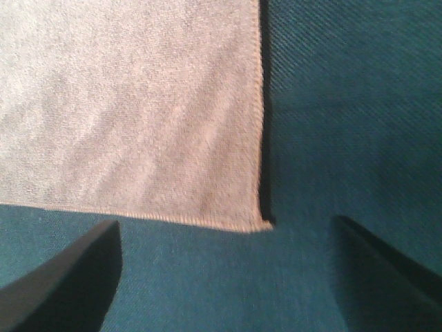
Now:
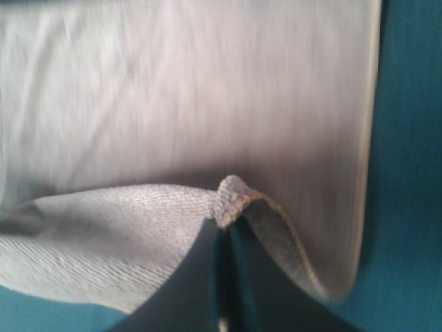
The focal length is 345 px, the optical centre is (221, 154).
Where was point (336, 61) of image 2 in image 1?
out of view
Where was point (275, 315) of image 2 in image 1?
on the gripper
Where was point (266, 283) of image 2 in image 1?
on the gripper
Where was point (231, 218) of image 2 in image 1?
moved
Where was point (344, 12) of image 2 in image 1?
out of view
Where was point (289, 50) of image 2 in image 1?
out of view
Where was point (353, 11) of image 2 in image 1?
out of view
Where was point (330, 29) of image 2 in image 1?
out of view
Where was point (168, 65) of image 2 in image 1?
out of view
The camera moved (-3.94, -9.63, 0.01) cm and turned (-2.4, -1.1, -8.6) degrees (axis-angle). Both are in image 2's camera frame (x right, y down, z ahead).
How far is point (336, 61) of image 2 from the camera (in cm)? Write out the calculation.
Same point in image 1: out of view, so can't triangulate
Depth ≈ 17.0 cm
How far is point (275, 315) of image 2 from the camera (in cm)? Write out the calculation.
Same point in image 1: it moves with the camera, so can't triangulate
Depth ≈ 6.5 cm
